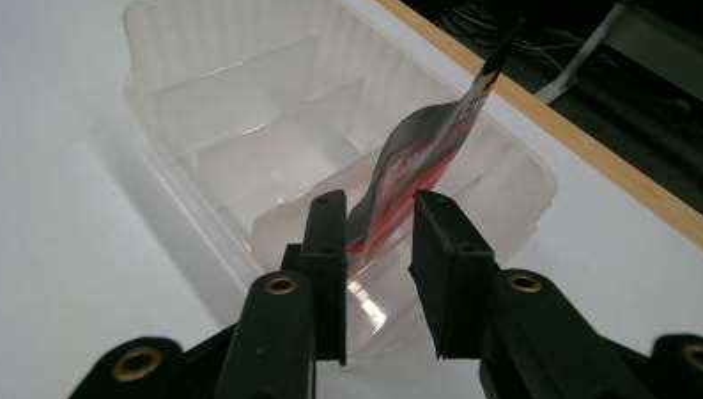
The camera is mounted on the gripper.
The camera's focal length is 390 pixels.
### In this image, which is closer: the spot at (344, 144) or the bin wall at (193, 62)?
Looks like the bin wall at (193, 62).

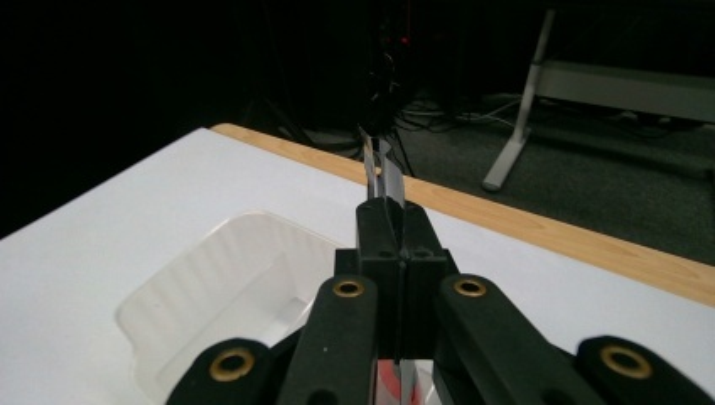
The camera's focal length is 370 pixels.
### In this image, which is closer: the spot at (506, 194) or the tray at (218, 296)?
Looks like the tray at (218, 296).

